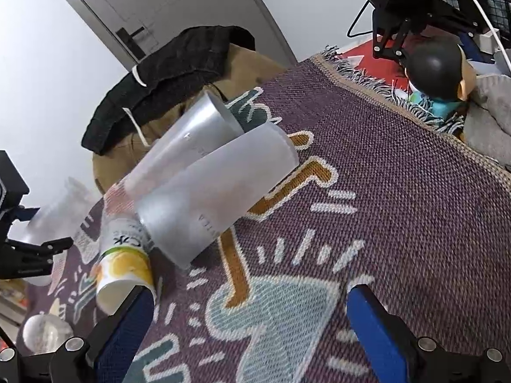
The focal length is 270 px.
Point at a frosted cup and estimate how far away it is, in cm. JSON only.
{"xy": [183, 215], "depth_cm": 22.5}
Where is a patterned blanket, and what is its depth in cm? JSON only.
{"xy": [249, 379], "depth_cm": 16.8}
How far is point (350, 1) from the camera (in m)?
0.66
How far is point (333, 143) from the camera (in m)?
0.27
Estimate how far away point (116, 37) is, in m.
1.15
